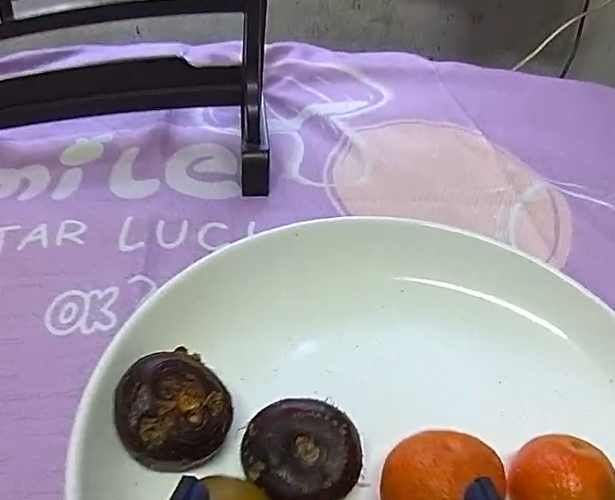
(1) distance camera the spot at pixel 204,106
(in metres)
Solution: Looks like 0.370 metres.
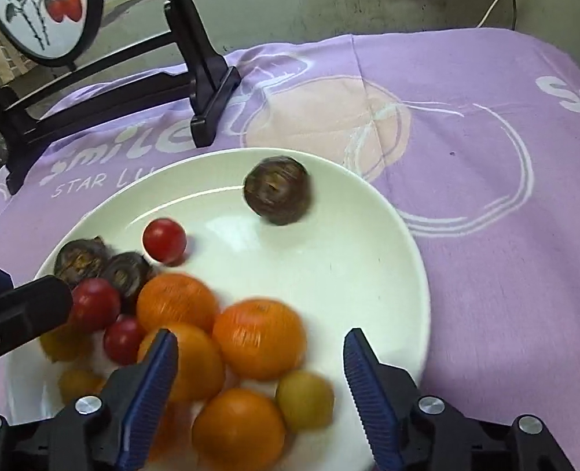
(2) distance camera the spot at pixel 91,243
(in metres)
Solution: Looks like 0.227 metres.
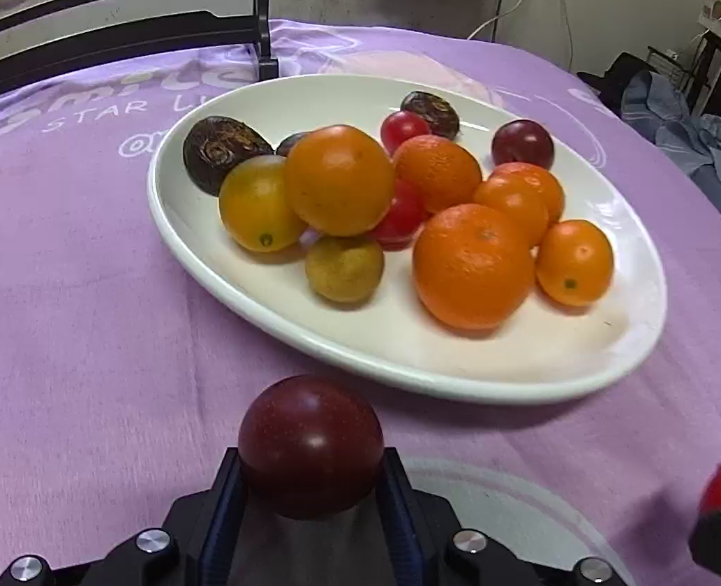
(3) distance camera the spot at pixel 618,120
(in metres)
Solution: Looks like 0.422 metres.
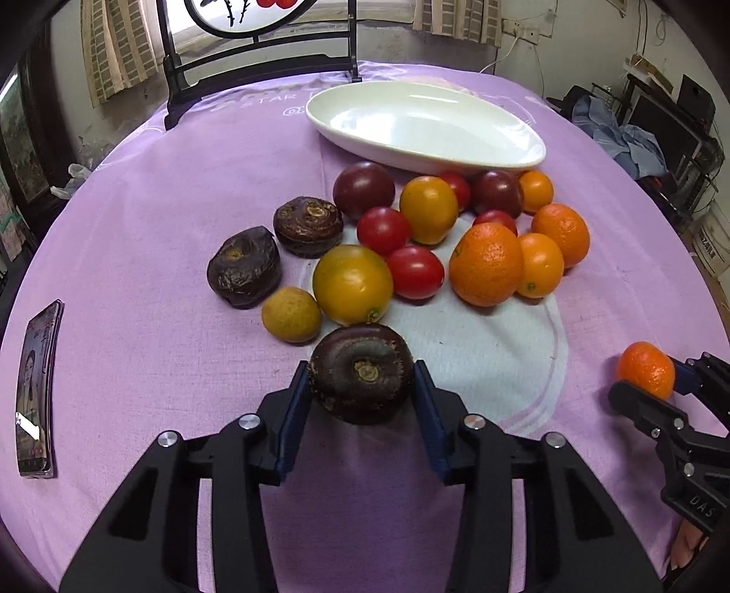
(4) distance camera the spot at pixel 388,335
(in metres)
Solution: Looks like 0.111 metres.
